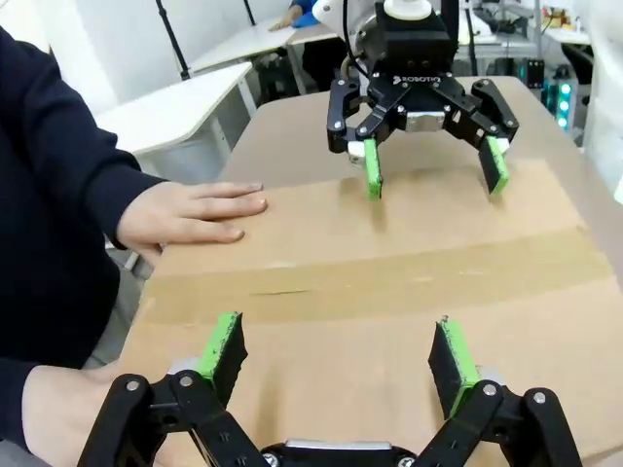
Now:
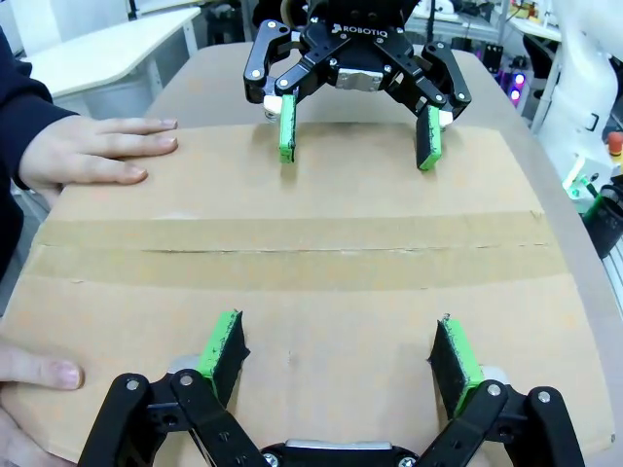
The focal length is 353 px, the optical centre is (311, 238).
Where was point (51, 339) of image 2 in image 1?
hidden
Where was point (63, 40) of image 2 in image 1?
[121, 102]
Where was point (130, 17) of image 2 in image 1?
[183, 77]
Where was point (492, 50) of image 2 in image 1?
[533, 65]
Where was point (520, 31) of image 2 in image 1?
[557, 41]
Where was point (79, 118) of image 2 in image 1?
[170, 184]
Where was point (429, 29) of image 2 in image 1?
[472, 55]
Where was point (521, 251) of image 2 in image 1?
[569, 266]
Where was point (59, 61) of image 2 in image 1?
[123, 123]
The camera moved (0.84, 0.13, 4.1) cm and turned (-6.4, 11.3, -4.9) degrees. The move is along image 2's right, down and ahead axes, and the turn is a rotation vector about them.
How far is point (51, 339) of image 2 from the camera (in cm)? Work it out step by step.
In image 1: hidden, so can't triangulate
Depth by eye ~ 14.2 cm
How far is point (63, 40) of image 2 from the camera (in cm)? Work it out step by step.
In image 1: (121, 102)
Lens distortion: too large to triangulate
Depth by eye ~ 112.8 cm
